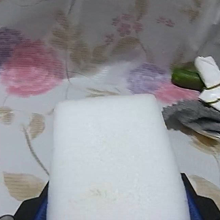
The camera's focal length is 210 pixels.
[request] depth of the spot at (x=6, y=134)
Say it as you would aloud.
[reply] twenty-three centimetres
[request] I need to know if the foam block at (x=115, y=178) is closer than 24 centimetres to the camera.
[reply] yes
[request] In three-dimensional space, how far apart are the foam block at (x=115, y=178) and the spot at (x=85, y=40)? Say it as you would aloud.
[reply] twenty-six centimetres
